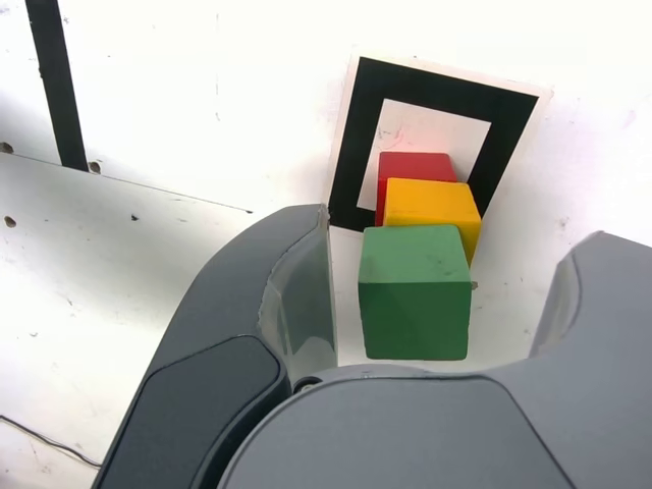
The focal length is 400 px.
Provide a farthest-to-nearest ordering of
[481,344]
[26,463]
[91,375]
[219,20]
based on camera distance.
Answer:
[26,463]
[91,375]
[481,344]
[219,20]

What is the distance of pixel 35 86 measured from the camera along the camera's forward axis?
0.812 feet

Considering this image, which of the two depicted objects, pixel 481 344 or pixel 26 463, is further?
pixel 26 463

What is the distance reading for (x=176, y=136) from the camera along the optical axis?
0.825 feet

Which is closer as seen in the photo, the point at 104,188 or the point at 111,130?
the point at 111,130

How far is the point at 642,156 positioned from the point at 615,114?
0.101 ft

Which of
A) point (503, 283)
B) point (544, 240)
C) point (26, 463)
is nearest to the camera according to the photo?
point (544, 240)

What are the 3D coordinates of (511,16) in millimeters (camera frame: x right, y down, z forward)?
(92, -111, 192)

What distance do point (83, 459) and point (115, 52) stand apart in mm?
522

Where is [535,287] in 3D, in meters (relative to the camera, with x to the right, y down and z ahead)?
(0.147, 0.030, 0.273)

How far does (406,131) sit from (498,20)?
0.07m

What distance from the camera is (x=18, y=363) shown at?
416mm

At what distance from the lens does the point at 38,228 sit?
12.26 inches

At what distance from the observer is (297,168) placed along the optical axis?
9.90 inches

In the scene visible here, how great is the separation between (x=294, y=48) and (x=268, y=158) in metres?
0.07

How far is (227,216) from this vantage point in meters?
0.28

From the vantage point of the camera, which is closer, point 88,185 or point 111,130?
point 111,130

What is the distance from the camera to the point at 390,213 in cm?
17.4

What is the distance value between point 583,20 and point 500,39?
37 millimetres

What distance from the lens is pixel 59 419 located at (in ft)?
1.53

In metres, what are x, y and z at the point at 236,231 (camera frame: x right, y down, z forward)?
(-0.061, -0.010, 0.284)

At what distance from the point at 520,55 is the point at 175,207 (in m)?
0.23

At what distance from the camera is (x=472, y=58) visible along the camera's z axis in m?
0.20
